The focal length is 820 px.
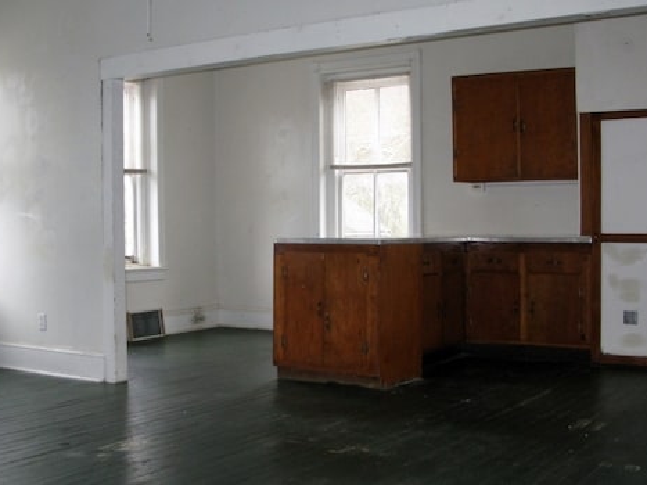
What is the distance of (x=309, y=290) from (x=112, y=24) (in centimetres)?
239

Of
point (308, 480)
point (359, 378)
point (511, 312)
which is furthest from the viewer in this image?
point (511, 312)

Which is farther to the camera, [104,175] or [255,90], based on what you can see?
[255,90]

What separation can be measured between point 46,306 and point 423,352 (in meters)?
2.92

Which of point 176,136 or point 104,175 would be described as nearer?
point 104,175

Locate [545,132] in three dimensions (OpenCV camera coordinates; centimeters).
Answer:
(187, -93, 704)

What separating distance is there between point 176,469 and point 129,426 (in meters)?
0.93

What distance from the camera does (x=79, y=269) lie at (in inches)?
239

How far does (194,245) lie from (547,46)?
4.10m

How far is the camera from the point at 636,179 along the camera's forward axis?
21.4 ft

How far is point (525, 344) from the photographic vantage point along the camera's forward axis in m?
6.95

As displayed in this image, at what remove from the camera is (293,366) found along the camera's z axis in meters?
5.80

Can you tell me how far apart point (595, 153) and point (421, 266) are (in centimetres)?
174

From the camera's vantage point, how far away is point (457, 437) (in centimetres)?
428

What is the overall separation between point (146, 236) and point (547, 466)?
5567 millimetres

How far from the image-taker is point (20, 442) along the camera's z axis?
4.17 meters

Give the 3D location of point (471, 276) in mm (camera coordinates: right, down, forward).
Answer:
(1277, 293, 7173)

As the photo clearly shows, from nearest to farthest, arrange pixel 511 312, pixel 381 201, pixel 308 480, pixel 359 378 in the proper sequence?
pixel 308 480 → pixel 359 378 → pixel 511 312 → pixel 381 201

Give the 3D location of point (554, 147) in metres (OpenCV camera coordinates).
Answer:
(1.94, -0.80, 7.02)

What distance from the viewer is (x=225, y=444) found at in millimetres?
4128

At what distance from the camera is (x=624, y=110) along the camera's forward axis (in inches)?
256

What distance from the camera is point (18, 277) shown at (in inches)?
253

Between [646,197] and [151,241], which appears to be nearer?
[646,197]
